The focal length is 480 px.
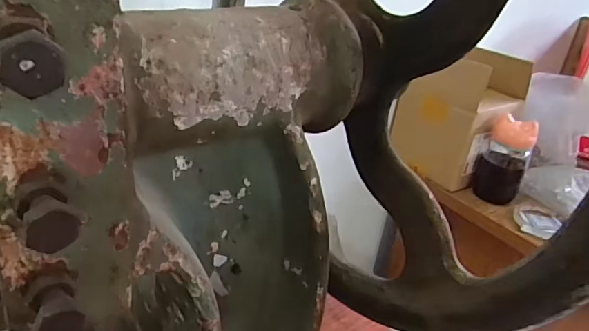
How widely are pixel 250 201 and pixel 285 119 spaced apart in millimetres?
89

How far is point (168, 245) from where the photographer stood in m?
0.249

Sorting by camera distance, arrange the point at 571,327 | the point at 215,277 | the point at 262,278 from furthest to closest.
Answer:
the point at 571,327, the point at 262,278, the point at 215,277

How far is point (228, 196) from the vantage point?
13.36 inches

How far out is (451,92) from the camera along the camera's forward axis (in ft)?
2.657

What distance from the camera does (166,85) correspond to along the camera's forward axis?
9.22 inches

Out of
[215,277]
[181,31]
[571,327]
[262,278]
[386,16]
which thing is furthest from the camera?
[571,327]

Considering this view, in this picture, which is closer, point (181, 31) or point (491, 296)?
point (181, 31)

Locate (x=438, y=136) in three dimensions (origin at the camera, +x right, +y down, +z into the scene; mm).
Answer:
(250, -52, 852)

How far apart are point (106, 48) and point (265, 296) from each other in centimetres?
30.9

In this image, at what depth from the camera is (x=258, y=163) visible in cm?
34.4

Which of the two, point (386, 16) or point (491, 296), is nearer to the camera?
point (491, 296)

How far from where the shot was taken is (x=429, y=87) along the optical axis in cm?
84.7

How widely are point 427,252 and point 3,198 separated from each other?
0.274 m

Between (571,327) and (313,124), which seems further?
(571,327)

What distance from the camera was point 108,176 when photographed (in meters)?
0.185

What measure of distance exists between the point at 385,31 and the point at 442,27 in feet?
0.144

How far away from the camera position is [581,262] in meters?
0.256

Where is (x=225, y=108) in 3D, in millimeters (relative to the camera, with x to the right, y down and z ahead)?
(-38, -32, 262)

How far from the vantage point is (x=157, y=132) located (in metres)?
0.245

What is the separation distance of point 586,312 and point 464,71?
40.5cm

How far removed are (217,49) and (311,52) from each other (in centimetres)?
6.5

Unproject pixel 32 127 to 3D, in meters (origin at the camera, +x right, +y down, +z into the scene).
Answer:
(-0.090, -0.013, 0.157)
